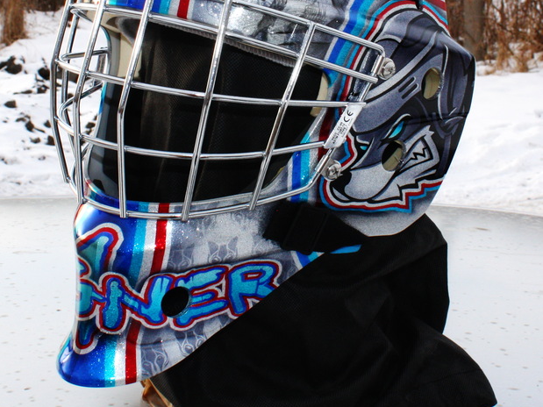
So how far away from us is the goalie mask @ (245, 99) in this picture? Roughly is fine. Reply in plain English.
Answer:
Its depth is about 65 cm.
